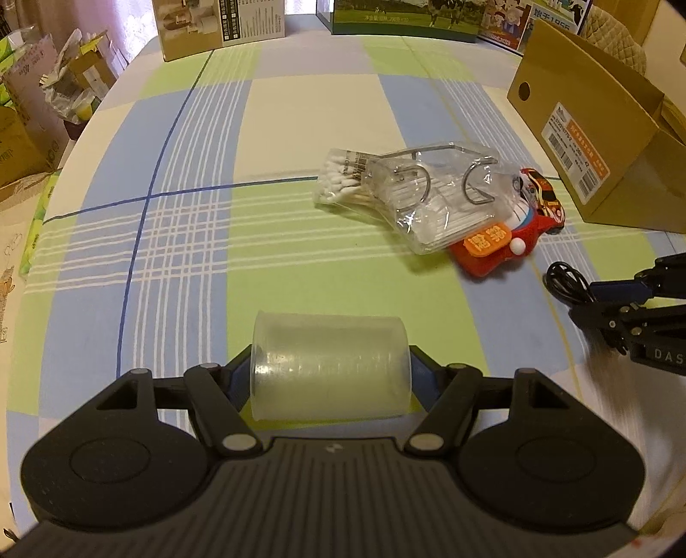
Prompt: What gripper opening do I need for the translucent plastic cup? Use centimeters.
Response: The estimated width of the translucent plastic cup is 6.7cm.

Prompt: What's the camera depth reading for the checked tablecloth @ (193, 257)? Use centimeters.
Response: The checked tablecloth lies at roughly 19.5cm from the camera.

